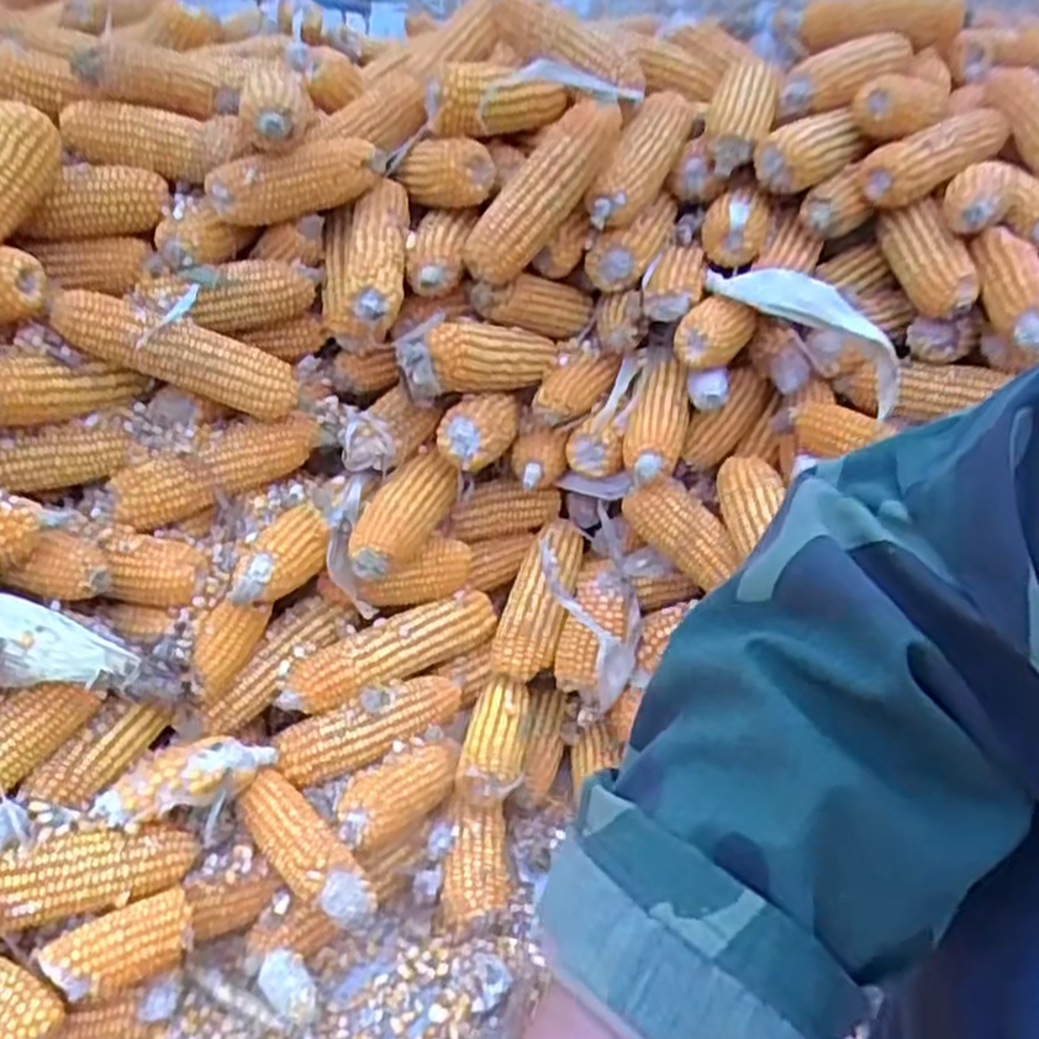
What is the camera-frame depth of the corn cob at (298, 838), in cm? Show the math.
Edges: (247, 786), (363, 922)
Real size parallel to the image plane ≈ 12.4 cm
Apparent size = sqrt((363 - 247)^2 + (922 - 786)^2) = 179 px
Focal length ≈ 910 px
Distance from the camera = focal length * real size / apparent size = 910 * 12.4 / 179 = 63.0 cm
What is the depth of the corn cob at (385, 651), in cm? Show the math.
Edges: (276, 701), (494, 610)
Real size parallel to the image plane ≈ 19.0 cm
Apparent size = sqrt((494 - 276)^2 + (701 - 610)^2) = 236 px
Distance from the camera = focal length * real size / apparent size = 910 * 19.0 / 236 = 73.3 cm
